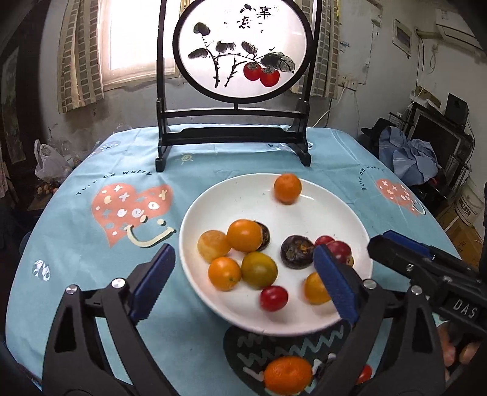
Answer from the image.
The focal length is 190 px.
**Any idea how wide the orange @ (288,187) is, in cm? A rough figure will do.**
5 centimeters.

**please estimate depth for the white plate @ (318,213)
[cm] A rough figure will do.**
29 centimeters.

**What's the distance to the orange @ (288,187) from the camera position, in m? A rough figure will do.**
0.29 meters.

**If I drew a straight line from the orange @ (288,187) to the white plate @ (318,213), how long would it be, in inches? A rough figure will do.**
3 inches.

